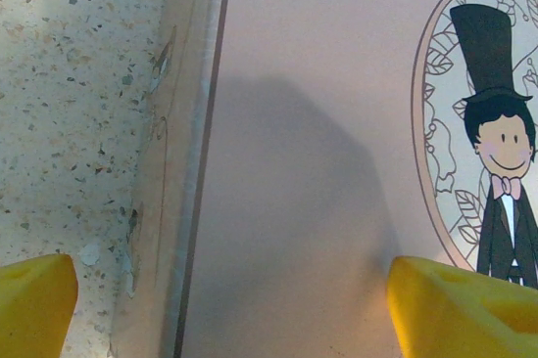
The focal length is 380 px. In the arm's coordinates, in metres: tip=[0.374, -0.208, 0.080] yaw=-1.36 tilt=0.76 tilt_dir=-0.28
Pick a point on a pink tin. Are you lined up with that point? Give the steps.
Pink tin: at (303, 99)
Going straight down, the gripper lands at: (229, 277)
Error right in the picture ≈ 0.015 m
Error up in the picture ≈ 0.044 m
Picture right, in the arm's axes = (cos(yaw), sin(yaw)) = (cos(-1.36), sin(-1.36)) = (0.209, -0.978)
Picture up, in the arm's axes = (-sin(yaw), cos(yaw)) = (0.978, 0.209)
Move = error right × picture right + error up × picture up = 0.015 × (0.209, -0.978) + 0.044 × (0.978, 0.209) = (0.046, -0.005) m
Target = tip + move = (0.374, -0.208) + (0.046, -0.005) = (0.420, -0.213) m
Distance to move = √(0.046² + (-0.005)²) = 0.046 m
Lined up (within 0.02 m)? 0.046 ≥ 0.02, so no
